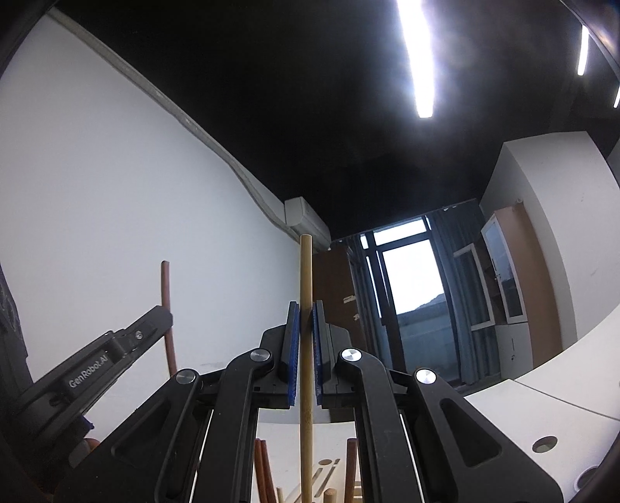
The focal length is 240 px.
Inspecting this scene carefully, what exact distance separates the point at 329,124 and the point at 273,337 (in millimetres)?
1730

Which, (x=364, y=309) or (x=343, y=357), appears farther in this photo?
(x=364, y=309)

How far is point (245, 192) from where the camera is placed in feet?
5.300

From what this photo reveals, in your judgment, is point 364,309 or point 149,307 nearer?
point 149,307

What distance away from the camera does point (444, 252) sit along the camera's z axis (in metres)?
2.635

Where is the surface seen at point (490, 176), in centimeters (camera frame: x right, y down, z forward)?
(211.8, -90.9, 209.8)

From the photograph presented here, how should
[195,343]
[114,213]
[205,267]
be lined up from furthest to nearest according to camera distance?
[205,267] > [195,343] > [114,213]

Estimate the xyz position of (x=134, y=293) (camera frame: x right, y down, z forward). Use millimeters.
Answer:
(-616, 138, 656)

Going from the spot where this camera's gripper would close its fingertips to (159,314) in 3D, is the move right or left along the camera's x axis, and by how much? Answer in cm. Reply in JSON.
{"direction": "left", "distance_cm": 9.4}

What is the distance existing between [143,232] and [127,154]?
1.159ft

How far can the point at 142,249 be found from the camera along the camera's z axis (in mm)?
736

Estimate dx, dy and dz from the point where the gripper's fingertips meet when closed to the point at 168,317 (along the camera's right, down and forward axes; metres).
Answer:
(-0.093, 0.005, 0.001)

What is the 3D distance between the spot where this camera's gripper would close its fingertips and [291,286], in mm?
1814

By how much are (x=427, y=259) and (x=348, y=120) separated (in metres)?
2.112

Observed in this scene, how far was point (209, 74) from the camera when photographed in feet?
3.151

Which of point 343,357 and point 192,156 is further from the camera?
point 192,156

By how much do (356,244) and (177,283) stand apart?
2.587m

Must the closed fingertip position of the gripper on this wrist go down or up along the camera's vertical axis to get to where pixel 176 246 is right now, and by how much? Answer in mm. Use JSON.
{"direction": "up", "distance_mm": 69}

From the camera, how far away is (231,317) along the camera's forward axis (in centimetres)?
113.1

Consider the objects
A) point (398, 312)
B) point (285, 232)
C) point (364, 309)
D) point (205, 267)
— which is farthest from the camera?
point (398, 312)

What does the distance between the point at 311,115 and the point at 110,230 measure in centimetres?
138.5

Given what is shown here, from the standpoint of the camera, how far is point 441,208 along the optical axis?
2.788 meters

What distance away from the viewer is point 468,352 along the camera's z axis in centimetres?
216.1

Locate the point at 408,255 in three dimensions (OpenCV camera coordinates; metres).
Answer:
(1.295, 0.029, 2.975)

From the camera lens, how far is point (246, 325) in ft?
4.010

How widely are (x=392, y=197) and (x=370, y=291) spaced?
119.4 cm

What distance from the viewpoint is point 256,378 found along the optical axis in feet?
0.233
